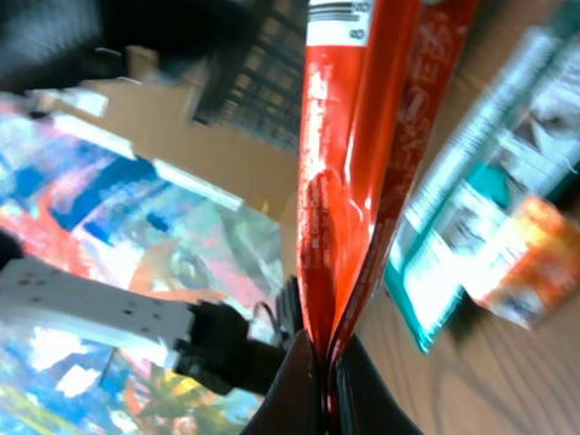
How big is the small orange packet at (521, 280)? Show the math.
Physical size ≈ 7.4 cm
Endpoints: (494, 313), (573, 222)
Apparent size = sqrt((573 - 494)^2 + (313 - 222)^2) = 121 px
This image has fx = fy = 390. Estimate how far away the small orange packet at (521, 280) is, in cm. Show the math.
Distance from the camera = focal length * physical size / apparent size = 390 * 7.4 / 121 = 23.9 cm
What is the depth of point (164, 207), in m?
1.010
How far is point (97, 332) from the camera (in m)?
0.409
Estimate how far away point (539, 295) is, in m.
0.250
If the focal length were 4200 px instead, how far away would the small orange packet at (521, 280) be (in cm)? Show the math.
Distance from the camera = focal length * physical size / apparent size = 4200 * 7.4 / 121 = 256.9 cm
